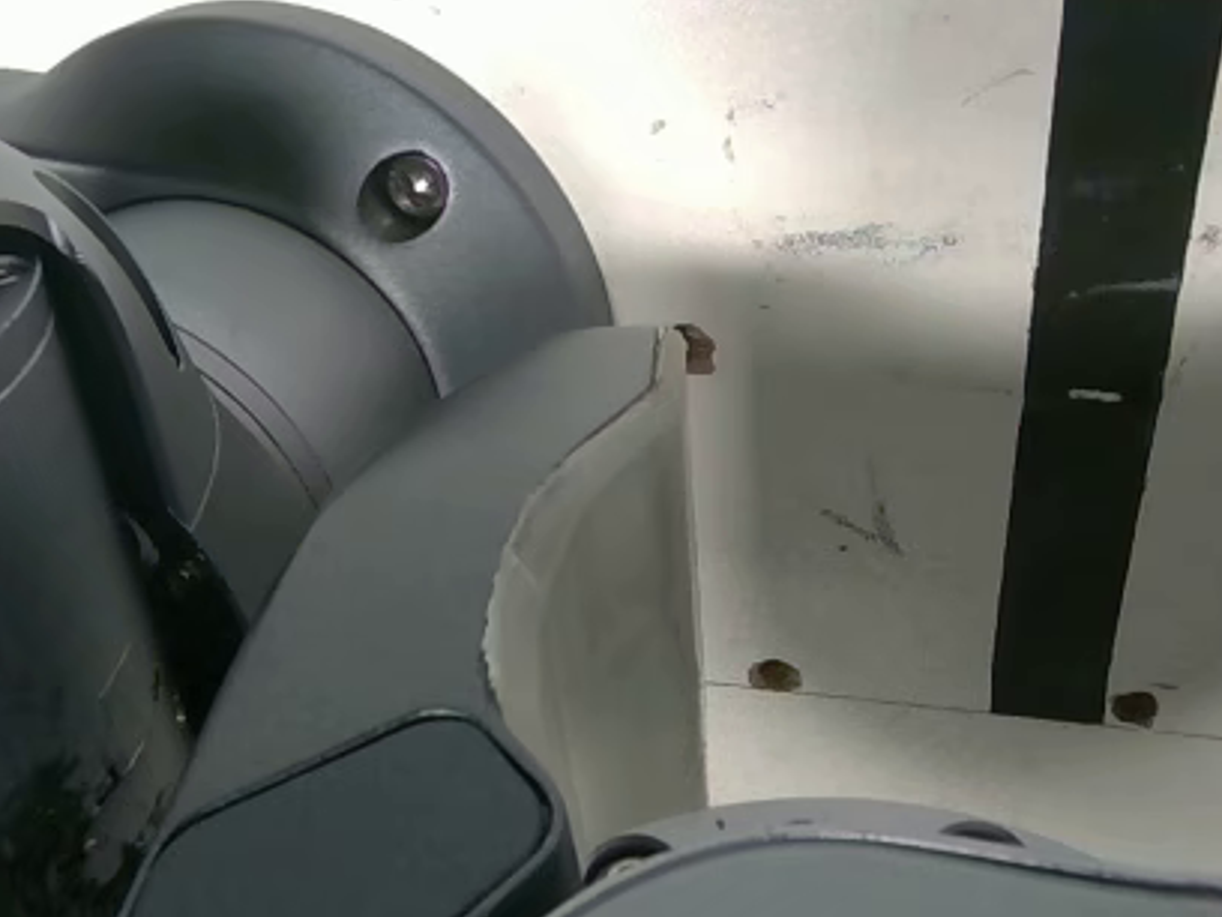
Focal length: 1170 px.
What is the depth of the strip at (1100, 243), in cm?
15.9
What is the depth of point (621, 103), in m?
0.166
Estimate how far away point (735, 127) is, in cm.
16.5
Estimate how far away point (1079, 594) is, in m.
0.197
